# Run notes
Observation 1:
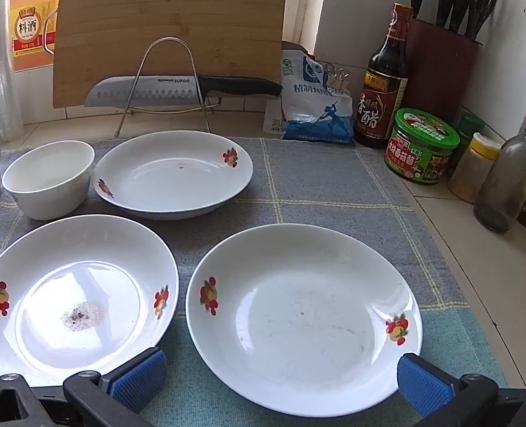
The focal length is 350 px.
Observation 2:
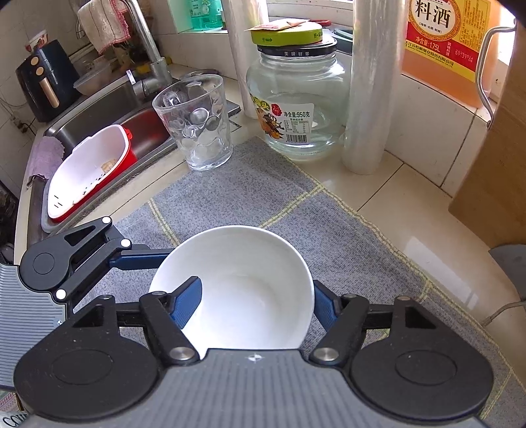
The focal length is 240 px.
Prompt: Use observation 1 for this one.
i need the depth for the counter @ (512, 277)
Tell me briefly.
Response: The counter @ (512, 277) sits about 0.359 m away.

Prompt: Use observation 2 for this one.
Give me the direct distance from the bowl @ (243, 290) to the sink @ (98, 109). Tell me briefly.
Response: Approximately 0.837 m.

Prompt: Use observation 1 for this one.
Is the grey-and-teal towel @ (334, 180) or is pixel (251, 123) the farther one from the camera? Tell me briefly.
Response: The more distant is pixel (251, 123).

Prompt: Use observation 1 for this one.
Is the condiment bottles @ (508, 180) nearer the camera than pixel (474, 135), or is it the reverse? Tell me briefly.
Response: That would be the condiment bottles @ (508, 180).

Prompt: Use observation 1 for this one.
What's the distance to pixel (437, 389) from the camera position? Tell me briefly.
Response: Estimated at 0.088 m.

